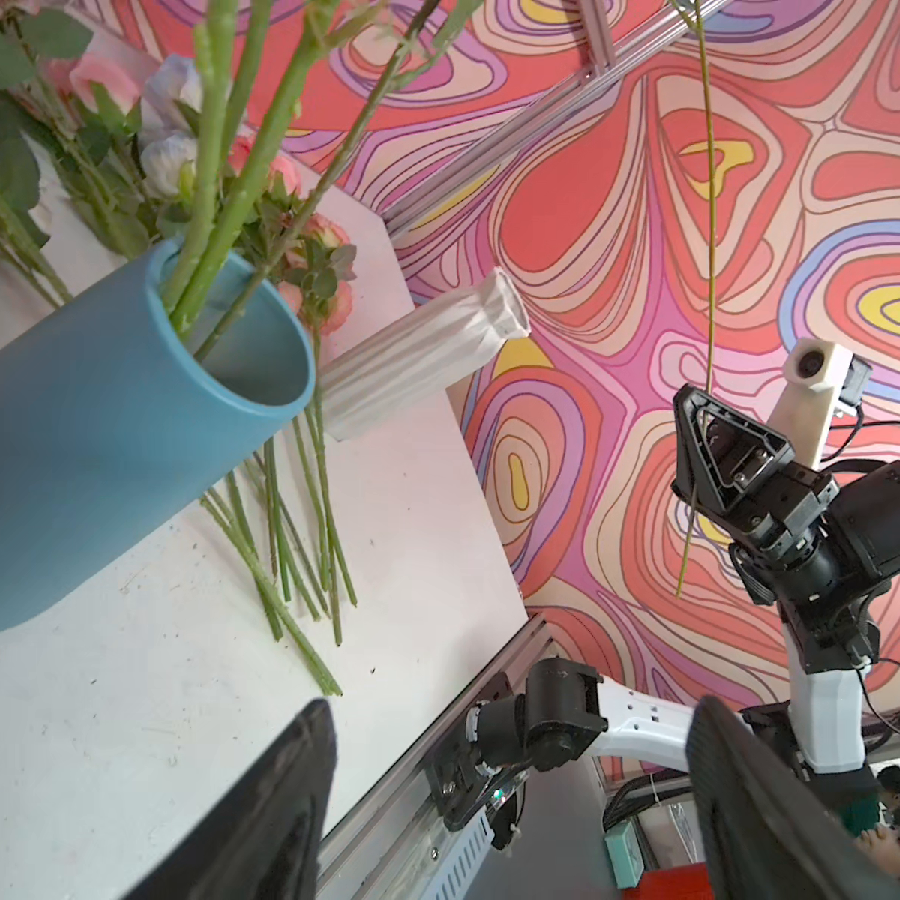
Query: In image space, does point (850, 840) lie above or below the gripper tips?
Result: below
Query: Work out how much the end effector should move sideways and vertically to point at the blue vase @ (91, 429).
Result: 0.142 meters to the left; 0.015 meters up
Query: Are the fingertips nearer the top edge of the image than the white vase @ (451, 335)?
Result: no
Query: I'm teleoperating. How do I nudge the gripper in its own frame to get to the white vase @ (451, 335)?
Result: 0.056 meters to the left; 0.043 meters down; 0.405 meters forward
